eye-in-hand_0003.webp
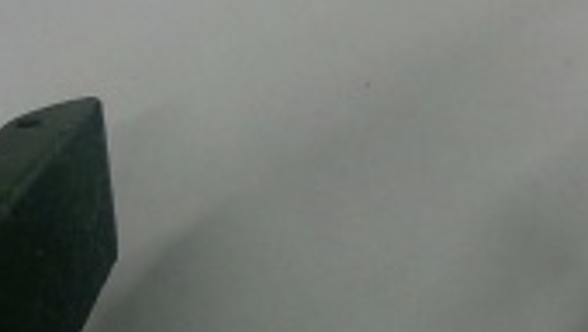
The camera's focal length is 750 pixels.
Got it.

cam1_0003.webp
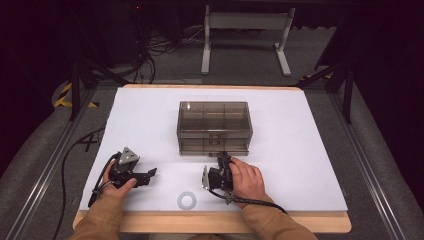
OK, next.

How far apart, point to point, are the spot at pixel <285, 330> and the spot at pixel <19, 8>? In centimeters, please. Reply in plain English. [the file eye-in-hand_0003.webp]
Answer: I get 7.2cm.
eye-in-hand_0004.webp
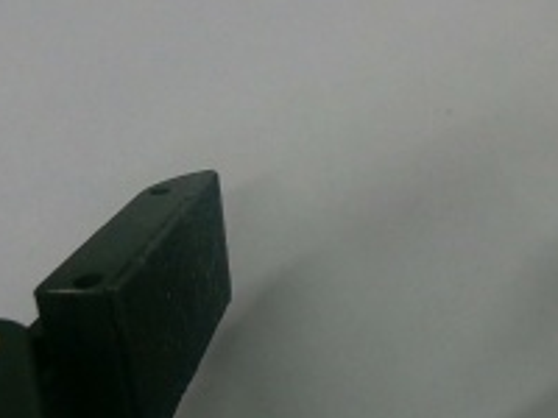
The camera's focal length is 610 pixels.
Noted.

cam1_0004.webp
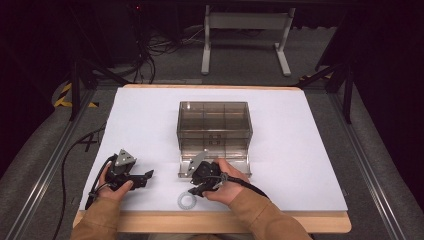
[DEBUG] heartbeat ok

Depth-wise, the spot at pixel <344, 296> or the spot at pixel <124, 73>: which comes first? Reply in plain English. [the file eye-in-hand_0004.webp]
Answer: The spot at pixel <344, 296>.
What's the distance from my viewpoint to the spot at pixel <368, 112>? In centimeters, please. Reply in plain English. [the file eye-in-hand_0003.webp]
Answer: About 11.8cm.
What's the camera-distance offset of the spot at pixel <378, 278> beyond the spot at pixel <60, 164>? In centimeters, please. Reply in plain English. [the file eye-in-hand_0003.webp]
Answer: My estimate is 2.2cm.
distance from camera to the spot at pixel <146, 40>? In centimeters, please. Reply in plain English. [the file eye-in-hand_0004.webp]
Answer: It's 13.9cm away.
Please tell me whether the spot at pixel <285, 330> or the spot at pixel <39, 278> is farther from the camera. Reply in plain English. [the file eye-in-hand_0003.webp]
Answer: It's the spot at pixel <285, 330>.
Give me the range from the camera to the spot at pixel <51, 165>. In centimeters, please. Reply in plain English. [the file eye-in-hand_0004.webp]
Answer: 12.7cm from the camera.
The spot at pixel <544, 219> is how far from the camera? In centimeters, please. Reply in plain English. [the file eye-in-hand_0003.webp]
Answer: It's about 11.0cm away.
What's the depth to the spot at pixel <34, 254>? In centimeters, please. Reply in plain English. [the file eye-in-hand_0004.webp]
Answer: Looks like 11.8cm.
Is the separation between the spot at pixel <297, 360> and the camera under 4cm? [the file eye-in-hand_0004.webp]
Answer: no
